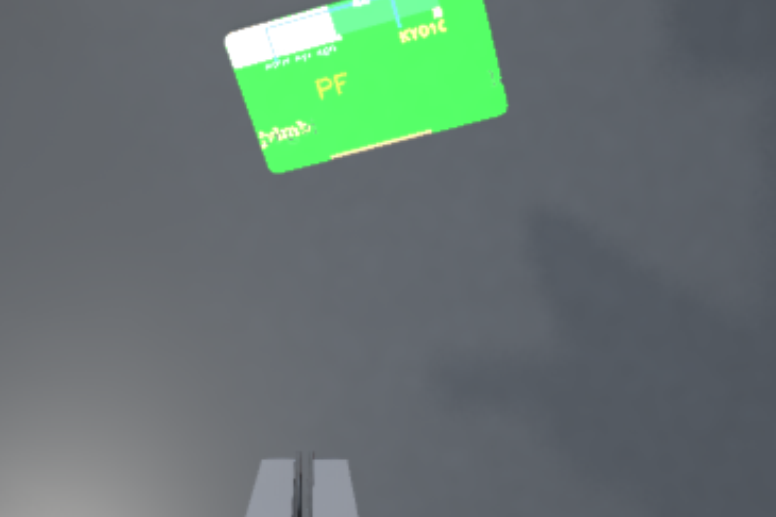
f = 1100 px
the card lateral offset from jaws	1.5cm to the right
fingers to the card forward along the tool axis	25.1cm
